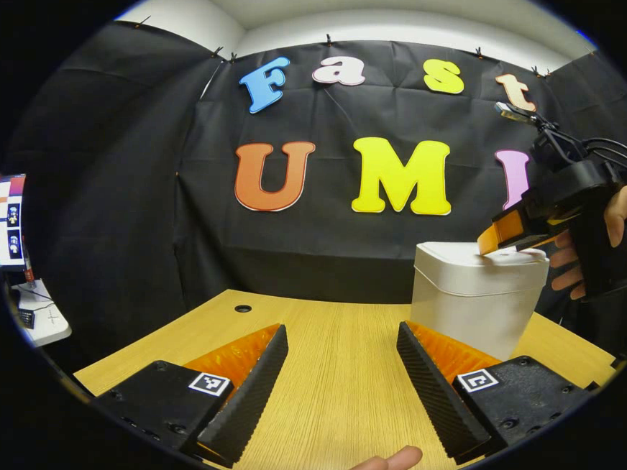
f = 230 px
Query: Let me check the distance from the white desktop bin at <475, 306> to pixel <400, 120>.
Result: About 0.761 m.
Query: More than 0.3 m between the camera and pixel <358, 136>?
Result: Yes.
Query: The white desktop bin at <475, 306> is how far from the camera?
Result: About 0.217 m.
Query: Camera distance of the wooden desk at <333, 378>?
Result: About 0.338 m.
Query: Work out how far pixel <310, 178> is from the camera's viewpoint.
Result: About 0.746 m.
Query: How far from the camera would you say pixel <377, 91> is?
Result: About 0.699 m.
